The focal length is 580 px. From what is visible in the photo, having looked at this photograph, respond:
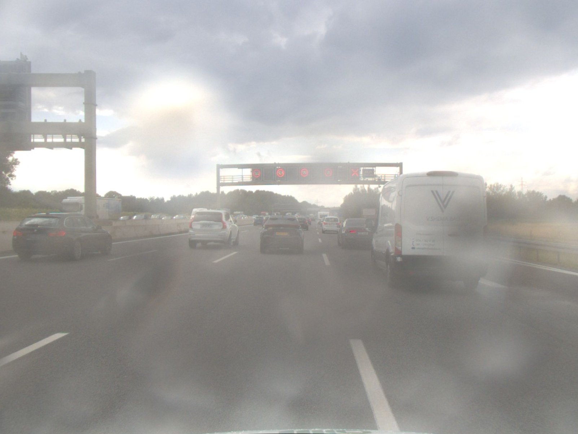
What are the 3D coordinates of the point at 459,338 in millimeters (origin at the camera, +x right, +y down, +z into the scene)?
(2261, 1530, 7710)

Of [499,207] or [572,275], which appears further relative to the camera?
[572,275]

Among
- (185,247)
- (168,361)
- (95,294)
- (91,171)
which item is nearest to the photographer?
(168,361)

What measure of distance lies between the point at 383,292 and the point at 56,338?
268 inches

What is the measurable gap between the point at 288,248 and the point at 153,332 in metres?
15.2

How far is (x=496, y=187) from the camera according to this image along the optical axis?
11.5 meters

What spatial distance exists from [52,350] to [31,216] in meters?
10.7

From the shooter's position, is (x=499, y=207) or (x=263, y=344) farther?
(x=499, y=207)

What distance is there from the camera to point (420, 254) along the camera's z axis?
11.4 meters

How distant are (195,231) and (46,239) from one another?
30.7 feet

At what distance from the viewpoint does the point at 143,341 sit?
7099 mm

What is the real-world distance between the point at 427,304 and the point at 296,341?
4.18m

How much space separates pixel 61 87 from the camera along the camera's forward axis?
36.5m

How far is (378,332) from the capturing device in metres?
7.89

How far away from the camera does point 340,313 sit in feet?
30.8

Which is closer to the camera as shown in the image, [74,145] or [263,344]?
[263,344]

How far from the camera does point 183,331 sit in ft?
25.8

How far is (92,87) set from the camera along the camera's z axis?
119ft

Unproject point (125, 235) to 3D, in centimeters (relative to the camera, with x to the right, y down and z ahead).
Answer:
(-1005, 112, 3596)

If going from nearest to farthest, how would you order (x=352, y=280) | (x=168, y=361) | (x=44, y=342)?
(x=168, y=361)
(x=44, y=342)
(x=352, y=280)

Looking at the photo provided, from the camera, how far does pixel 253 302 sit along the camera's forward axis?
34.7ft

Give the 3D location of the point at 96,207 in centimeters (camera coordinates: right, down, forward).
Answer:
(-1213, -56, 3685)

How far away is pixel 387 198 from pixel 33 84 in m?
29.6
